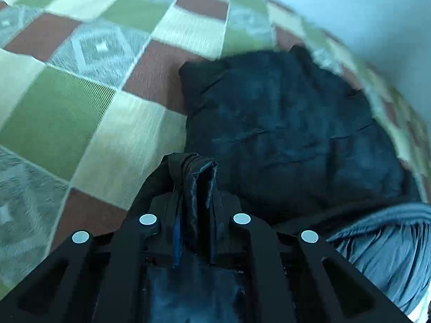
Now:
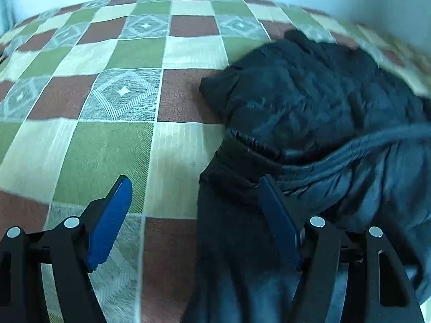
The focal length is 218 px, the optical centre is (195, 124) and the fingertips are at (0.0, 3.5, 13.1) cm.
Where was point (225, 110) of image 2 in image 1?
[194, 104]
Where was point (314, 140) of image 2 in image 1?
[275, 175]
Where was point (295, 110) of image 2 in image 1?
[267, 134]
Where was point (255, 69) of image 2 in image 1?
[244, 73]
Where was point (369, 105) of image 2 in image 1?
[349, 158]
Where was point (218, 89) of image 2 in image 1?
[197, 78]
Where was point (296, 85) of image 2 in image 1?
[281, 107]
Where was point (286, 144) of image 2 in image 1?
[245, 167]
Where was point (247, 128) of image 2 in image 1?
[207, 133]
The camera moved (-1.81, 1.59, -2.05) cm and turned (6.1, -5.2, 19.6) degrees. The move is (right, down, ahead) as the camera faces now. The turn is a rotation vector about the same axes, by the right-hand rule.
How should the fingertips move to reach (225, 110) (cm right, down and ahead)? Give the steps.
Same point in image 1: (194, 104)
Lens distortion: small
With the camera's turn undone = (194, 104) rotated by (-6.1, 5.2, -19.6) degrees = (211, 125)
Parallax in y = 125 - 110 = 15 px
Pixels from centre = 125 - 124 = 1 px
Depth = (focal length * move down - pixels from centre * move ahead) / parallax = (218 * 1.59 - 1 * (-2.05)) / 15 = (346.62 - (-2.05)) / 15 = 348.67 / 15 = 23.2 cm
Right of the camera = (x - centre x) * depth / focal length = (225 - 195) * 23.2 / 218 = 3.2 cm
Down from the camera = (y - centre y) * depth / focal length = (110 - 124) * 23.2 / 218 = -1.5 cm
Offset = (right, down, depth) - fingertips = (3.2, -1.5, 23.2) - (0.0, 3.5, 13.1) = (3.2, -5.0, 10.1) cm
Between the fingers? no
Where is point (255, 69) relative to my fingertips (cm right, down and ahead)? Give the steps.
Same point in image 1: (244, 73)
Lens distortion: too large to triangulate
Estimated depth: about 24.9 cm
Right of the camera: about 7.2 cm
Down from the camera: about -6.5 cm
Offset = (right, down, depth) - fingertips = (7.2, -6.5, 24.9) - (0.0, 3.5, 13.1) = (7.2, -10.0, 11.8) cm
Between the fingers? no
